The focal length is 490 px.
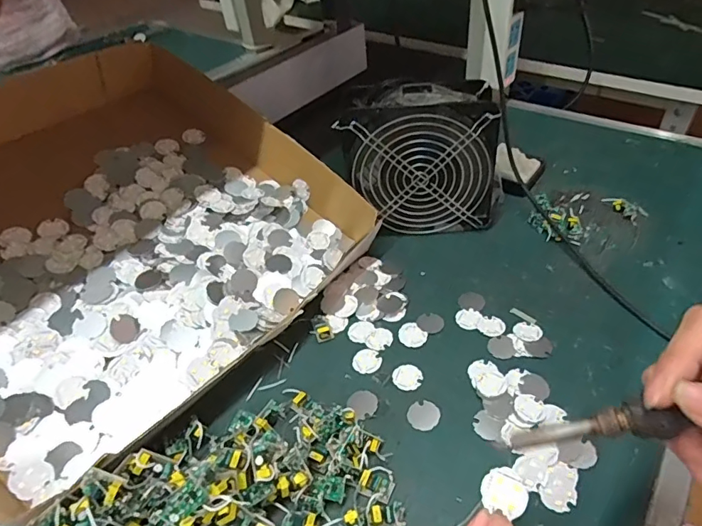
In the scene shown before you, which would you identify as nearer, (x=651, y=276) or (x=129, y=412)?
(x=129, y=412)

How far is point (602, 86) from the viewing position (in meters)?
0.82

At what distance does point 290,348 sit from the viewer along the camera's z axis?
439mm

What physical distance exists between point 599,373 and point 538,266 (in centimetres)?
13.1

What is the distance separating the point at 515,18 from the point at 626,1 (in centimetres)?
59.8

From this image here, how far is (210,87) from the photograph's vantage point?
1.813ft

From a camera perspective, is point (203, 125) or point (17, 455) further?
point (203, 125)

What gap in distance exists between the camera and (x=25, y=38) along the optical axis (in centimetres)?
97.9

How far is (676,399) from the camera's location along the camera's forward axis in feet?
0.63

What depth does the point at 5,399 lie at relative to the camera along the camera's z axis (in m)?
0.39

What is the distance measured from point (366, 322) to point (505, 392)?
0.14 metres

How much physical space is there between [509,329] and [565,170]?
281 mm

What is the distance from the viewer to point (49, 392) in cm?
39.4

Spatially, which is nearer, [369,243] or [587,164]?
[369,243]

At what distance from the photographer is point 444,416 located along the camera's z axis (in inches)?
14.69

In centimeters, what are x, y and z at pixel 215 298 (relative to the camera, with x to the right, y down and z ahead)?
(-12.0, 3.2, 44.8)

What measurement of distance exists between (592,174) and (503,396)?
0.36 metres

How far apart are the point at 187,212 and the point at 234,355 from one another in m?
0.17

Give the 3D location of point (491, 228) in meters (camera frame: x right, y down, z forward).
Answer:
(0.156, -0.038, 0.526)

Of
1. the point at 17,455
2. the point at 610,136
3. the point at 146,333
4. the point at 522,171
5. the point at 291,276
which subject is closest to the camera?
the point at 17,455

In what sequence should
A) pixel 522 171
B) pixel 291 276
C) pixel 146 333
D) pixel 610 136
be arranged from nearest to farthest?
1. pixel 146 333
2. pixel 291 276
3. pixel 522 171
4. pixel 610 136

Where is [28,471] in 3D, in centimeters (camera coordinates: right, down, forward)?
(-22.5, 14.7, 36.3)

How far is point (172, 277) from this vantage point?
1.507 feet
